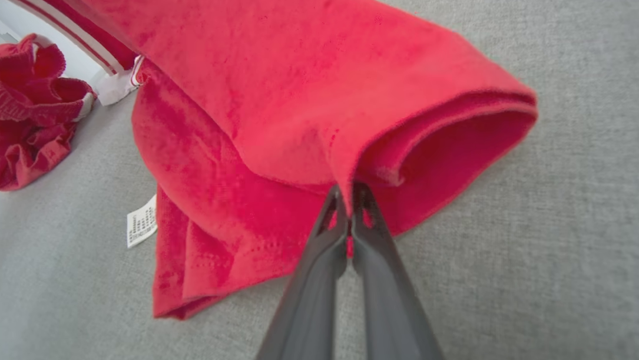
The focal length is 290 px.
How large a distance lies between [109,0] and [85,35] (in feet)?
0.436

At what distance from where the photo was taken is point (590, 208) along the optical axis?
8.6cm

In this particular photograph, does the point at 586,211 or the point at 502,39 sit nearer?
the point at 586,211

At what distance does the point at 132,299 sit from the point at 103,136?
0.600 ft

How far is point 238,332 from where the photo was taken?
0.119 metres

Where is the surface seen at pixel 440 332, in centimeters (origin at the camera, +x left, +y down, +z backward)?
(-3.8, 4.7, -8.9)

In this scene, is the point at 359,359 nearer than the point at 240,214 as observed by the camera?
Yes

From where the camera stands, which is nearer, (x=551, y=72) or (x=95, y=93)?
(x=551, y=72)

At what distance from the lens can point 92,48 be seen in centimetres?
29.0

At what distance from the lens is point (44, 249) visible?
21.8 cm

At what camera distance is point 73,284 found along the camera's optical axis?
181mm

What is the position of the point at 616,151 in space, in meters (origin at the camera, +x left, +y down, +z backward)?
(-0.104, -0.010, -0.091)

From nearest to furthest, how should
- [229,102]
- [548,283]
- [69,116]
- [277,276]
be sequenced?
[548,283]
[277,276]
[229,102]
[69,116]

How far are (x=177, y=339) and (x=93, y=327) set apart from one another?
0.203 ft

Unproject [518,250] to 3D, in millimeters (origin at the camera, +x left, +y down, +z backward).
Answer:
(-64, 23, -90)

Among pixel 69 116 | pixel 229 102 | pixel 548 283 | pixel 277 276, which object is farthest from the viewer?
pixel 69 116

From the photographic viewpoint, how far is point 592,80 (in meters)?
0.108

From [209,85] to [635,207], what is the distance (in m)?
0.199

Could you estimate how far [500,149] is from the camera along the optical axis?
10.1 centimetres

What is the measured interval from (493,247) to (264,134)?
10.7 cm

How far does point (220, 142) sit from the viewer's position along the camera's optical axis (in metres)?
0.179

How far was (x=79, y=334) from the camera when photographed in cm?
16.0

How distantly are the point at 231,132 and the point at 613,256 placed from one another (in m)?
0.169
